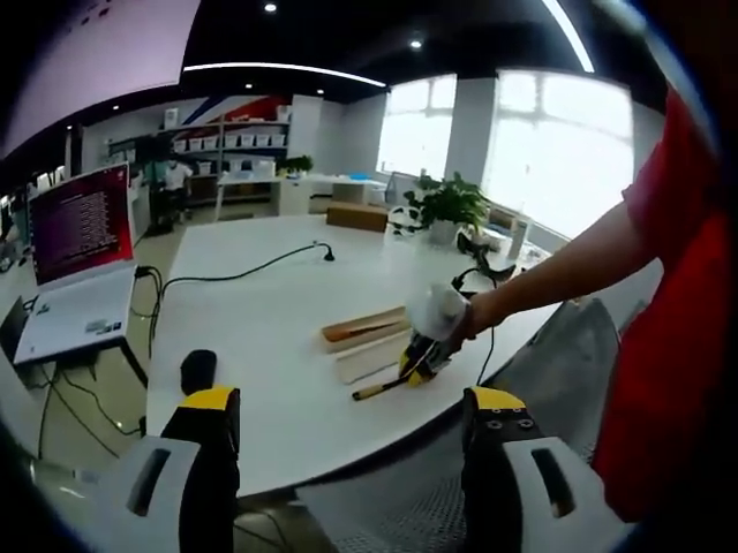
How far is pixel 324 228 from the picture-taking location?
3.693ft

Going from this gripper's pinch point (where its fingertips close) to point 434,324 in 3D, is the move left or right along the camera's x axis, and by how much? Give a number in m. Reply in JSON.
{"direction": "right", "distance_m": 0.096}

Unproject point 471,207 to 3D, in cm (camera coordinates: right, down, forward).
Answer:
(54.2, -35.0, 107.8)

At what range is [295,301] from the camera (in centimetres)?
58.1

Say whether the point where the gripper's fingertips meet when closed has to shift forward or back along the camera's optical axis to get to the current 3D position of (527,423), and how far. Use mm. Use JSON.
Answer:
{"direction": "back", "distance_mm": 58}

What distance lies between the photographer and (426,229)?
1.327 meters

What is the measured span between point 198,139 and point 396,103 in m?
4.348

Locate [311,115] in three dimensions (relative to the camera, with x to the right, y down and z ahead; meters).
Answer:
(-1.175, -3.941, 4.856)

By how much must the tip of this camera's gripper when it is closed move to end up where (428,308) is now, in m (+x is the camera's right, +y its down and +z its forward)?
(0.088, -0.014, 0.174)

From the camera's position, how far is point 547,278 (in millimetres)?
265

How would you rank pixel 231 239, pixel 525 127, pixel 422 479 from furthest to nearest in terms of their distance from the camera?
pixel 525 127 > pixel 231 239 > pixel 422 479

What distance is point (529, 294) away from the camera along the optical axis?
28.1 centimetres

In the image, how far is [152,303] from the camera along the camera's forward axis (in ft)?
5.197

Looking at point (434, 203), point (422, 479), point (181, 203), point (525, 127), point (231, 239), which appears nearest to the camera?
point (422, 479)

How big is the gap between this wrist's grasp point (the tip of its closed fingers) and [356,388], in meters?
0.287

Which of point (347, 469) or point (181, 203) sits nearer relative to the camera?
point (347, 469)

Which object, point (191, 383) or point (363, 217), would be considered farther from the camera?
point (363, 217)

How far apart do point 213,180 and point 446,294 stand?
5937 mm

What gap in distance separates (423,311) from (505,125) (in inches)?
119.97

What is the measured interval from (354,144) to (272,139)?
1926 mm

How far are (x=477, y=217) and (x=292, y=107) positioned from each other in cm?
554.4

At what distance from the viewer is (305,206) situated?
3.157 metres

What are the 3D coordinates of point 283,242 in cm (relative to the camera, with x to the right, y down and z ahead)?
(-30.1, -14.2, 90.9)

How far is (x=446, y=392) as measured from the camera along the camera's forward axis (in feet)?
1.265

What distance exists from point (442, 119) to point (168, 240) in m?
4.476

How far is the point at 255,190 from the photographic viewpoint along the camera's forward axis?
482.8 centimetres

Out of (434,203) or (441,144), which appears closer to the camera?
(434,203)
